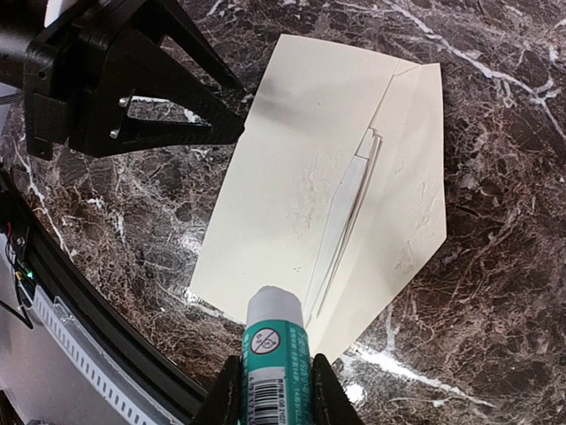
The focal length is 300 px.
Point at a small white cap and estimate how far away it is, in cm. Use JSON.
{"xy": [271, 303], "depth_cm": 9.8}
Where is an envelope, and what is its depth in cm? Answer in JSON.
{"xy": [329, 214], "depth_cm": 19.8}
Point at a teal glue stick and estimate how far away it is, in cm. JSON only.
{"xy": [276, 358], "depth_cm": 8.0}
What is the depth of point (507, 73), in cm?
15.8
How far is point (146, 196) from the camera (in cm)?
25.4
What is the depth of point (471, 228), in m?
0.168
